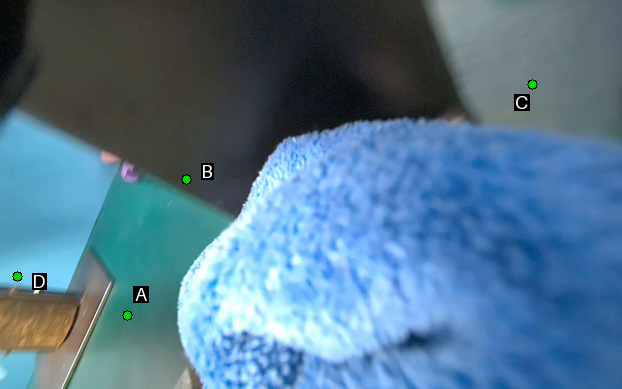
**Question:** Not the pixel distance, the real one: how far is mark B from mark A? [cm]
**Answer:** 23.0 cm

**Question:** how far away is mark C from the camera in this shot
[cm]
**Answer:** 13.2 cm

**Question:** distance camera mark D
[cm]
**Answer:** 38.0 cm

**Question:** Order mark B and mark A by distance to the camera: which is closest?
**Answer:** mark B

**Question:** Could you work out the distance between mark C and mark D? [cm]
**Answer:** 63.0 cm

